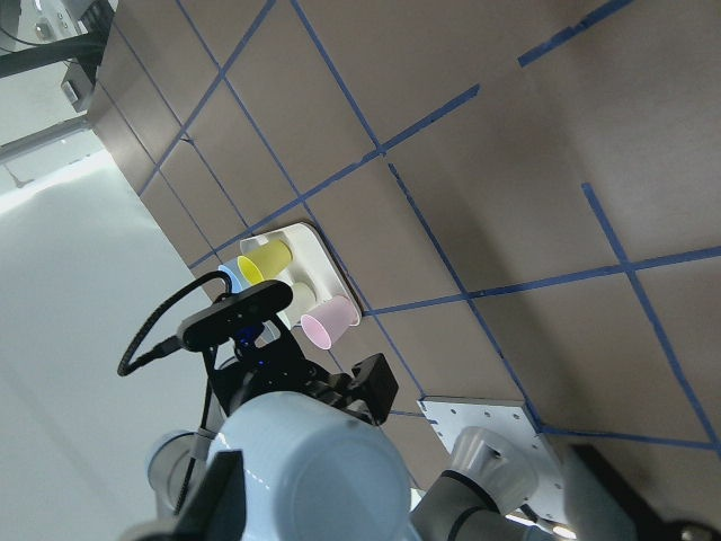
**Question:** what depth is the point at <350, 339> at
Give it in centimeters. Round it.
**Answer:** The depth is 106 centimeters.

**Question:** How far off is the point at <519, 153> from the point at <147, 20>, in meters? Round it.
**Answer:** Roughly 0.73 meters in a straight line.

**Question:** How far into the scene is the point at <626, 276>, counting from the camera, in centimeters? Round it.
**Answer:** Somewhere near 55 centimeters.

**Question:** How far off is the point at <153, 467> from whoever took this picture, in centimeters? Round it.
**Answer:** 55 centimeters, roughly.

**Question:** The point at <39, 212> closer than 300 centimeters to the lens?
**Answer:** yes

